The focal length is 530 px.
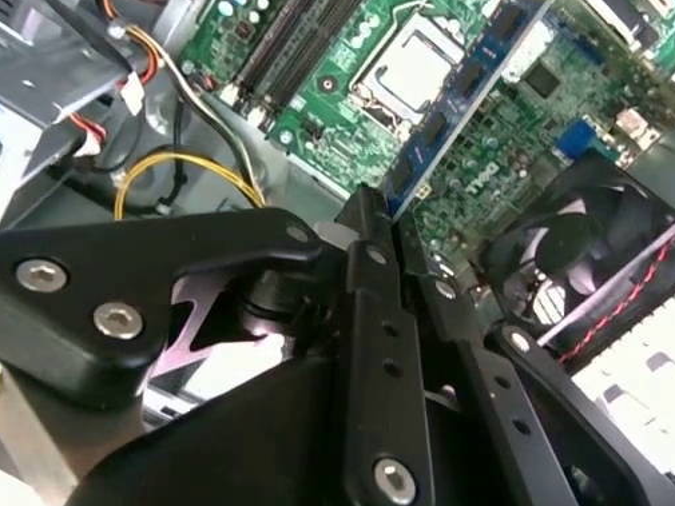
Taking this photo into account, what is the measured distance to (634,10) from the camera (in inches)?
9.71

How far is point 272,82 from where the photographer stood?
0.322 m

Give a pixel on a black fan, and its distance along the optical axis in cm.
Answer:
[582, 247], 26.3 cm

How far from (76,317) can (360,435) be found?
0.133ft

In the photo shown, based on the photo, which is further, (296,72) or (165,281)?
(296,72)

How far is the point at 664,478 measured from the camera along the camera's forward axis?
0.090m

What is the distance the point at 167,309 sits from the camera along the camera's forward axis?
79mm

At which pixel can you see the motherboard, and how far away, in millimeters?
[366,22], 306 millimeters

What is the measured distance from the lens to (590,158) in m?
0.292

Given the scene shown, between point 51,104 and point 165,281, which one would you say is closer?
point 165,281

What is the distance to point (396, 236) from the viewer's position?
0.476 ft

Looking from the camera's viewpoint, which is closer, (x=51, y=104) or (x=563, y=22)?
(x=51, y=104)

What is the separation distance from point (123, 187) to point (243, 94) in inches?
3.51

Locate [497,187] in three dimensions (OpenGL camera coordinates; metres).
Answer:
(0.110, 0.045, -0.365)

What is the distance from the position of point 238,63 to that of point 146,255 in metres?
0.261

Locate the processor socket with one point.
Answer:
(411,63)

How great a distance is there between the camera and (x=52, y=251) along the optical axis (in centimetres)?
7.8

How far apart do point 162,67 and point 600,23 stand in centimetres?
24.0

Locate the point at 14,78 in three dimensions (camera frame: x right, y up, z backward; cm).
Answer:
(-12.4, 6.7, -20.1)

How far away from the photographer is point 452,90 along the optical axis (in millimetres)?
165
